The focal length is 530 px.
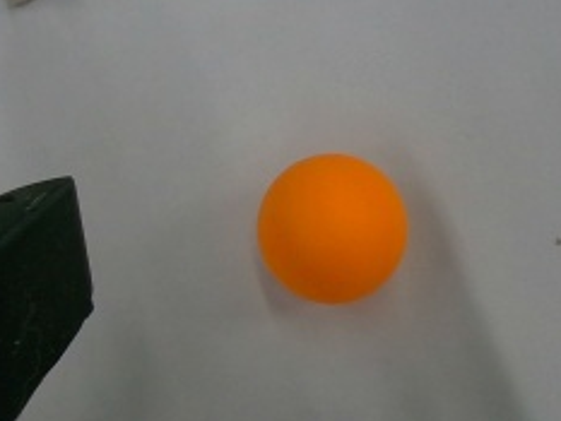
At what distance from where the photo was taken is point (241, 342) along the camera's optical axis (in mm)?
158

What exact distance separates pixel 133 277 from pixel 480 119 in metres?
0.121

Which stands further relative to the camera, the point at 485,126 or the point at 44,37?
the point at 44,37

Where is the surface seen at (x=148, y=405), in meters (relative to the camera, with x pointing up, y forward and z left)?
(-0.058, 0.157, 0.039)

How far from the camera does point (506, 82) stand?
166mm

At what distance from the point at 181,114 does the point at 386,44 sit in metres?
0.073

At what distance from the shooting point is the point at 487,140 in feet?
0.535

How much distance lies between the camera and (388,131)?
0.167m

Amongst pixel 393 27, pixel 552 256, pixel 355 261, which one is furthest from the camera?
pixel 393 27

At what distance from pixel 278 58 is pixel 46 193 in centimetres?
11.3

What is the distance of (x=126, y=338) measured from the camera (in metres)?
0.162

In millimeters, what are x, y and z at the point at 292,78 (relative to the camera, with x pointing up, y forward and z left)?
(44, 175, -4)

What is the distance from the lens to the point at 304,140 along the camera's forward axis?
6.68 inches

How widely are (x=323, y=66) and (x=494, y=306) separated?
0.094 meters

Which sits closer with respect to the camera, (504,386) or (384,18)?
(504,386)

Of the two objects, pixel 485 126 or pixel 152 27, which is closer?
pixel 485 126

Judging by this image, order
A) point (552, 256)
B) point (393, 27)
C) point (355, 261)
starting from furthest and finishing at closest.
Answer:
point (393, 27) → point (552, 256) → point (355, 261)

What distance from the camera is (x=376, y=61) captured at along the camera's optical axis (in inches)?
6.81

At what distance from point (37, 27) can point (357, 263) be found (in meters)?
0.145

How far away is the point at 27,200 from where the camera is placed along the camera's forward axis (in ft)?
0.262

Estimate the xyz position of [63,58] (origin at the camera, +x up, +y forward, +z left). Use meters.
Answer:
(0.053, 0.186, 0.076)

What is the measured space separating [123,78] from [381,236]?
108 millimetres

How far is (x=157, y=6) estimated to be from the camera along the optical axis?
18.7 cm
